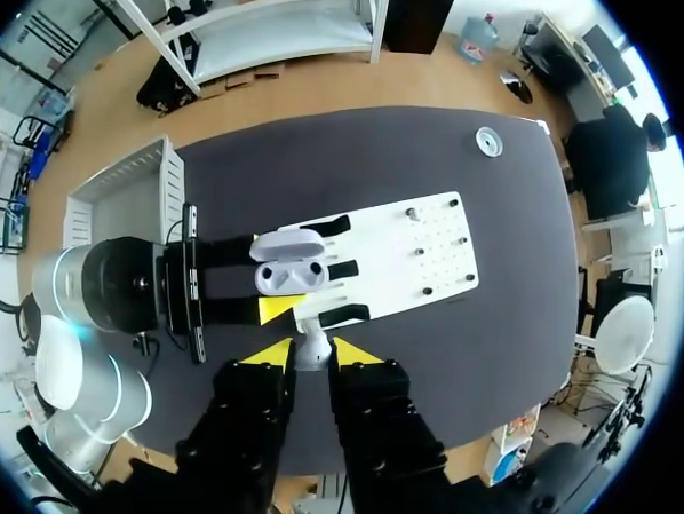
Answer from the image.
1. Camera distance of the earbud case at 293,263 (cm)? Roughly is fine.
approx. 16 centimeters
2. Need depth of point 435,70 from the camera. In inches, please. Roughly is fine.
approx. 46 inches
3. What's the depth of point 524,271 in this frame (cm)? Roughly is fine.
approx. 37 centimeters
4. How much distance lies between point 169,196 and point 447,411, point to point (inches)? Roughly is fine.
approx. 24 inches
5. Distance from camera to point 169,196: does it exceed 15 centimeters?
yes
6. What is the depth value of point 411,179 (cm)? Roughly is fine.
approx. 36 centimeters
